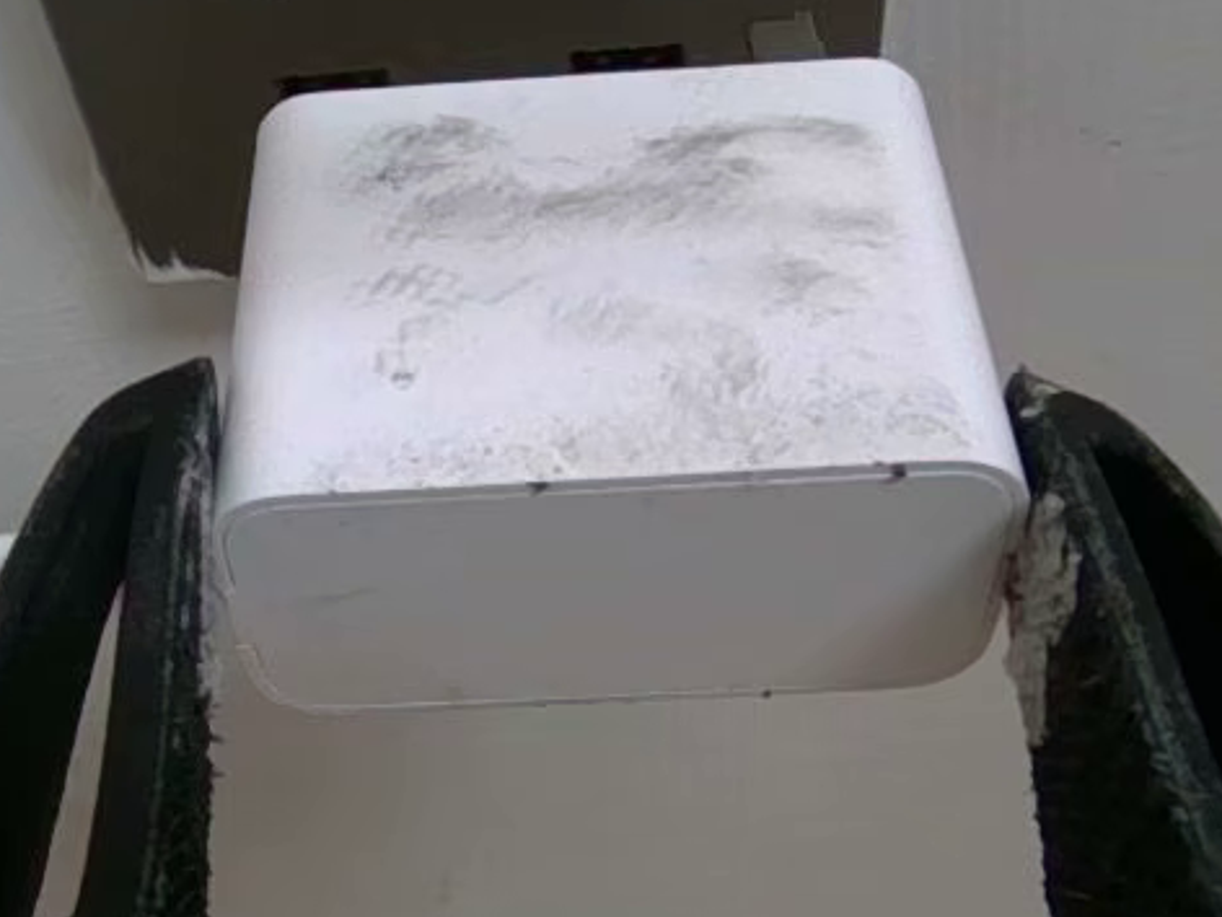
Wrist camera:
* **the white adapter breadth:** 0.057 m.
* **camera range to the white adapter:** 0.122 m.
